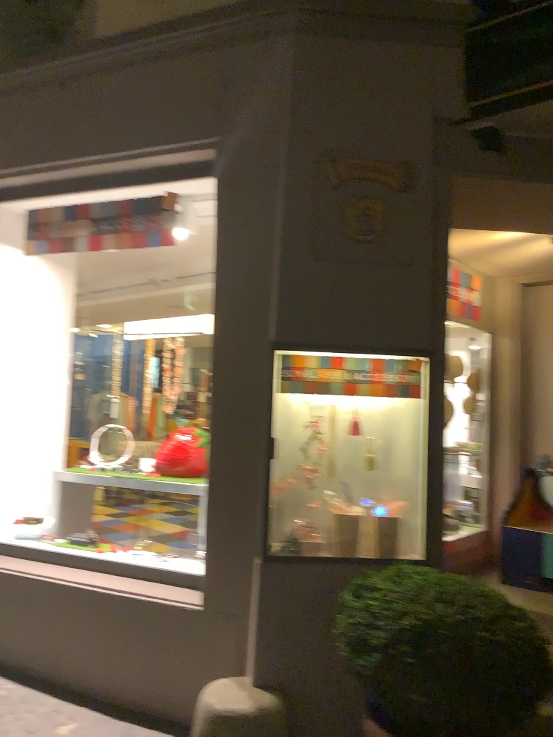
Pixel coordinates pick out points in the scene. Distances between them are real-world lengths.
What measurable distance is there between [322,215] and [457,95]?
0.92 m

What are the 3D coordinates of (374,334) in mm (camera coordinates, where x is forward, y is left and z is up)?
(2809, -454, 122)

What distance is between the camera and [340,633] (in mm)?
2330

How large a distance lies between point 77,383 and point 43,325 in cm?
53

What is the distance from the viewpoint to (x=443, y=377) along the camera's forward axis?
2.99 metres

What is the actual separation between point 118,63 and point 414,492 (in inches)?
110

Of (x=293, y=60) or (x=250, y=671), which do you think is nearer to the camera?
(x=250, y=671)

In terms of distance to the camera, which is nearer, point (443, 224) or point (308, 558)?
point (308, 558)

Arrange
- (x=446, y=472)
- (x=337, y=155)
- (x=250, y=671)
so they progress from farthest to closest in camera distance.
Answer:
(x=446, y=472)
(x=337, y=155)
(x=250, y=671)

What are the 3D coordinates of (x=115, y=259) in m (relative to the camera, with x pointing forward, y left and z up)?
(3.91, 1.02, 0.65)

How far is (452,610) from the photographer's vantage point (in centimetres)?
216

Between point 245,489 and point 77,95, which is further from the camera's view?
point 77,95

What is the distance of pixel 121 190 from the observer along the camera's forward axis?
359 centimetres

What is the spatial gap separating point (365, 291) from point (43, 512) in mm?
2766

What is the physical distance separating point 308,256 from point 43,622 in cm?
246

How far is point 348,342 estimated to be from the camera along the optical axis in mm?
2799

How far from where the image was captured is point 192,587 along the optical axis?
309 centimetres

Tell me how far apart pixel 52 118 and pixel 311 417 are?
92.9 inches

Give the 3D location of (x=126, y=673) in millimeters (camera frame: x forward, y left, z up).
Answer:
(3139, 761, -1604)

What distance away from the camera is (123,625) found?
3.17 m

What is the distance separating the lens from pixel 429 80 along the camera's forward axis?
2969mm

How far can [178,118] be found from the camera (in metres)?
3.22

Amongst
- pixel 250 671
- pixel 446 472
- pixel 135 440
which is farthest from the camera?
pixel 135 440
